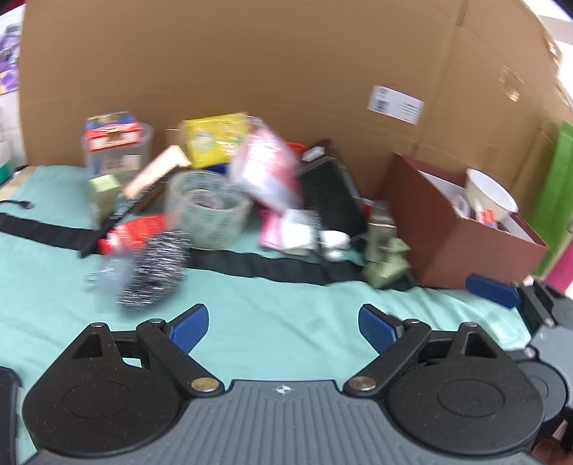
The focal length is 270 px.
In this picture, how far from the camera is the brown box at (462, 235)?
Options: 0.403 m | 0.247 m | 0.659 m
0.247 m
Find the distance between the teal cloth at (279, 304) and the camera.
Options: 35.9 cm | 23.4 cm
23.4 cm
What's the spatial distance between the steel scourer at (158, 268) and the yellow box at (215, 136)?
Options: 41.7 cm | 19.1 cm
19.1 cm
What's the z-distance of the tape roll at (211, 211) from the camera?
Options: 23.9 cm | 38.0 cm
23.9 cm
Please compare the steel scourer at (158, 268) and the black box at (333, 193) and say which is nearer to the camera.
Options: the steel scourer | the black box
the steel scourer
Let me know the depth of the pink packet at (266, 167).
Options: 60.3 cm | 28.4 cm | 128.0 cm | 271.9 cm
28.4 cm
